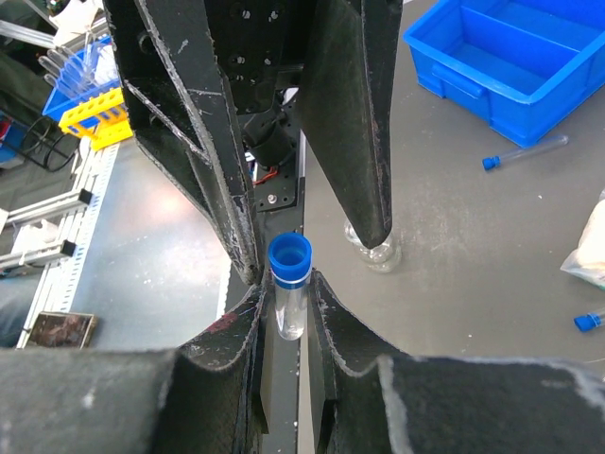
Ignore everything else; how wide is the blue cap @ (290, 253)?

13 mm.

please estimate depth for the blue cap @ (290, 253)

112 mm.

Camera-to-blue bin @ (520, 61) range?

458 mm.

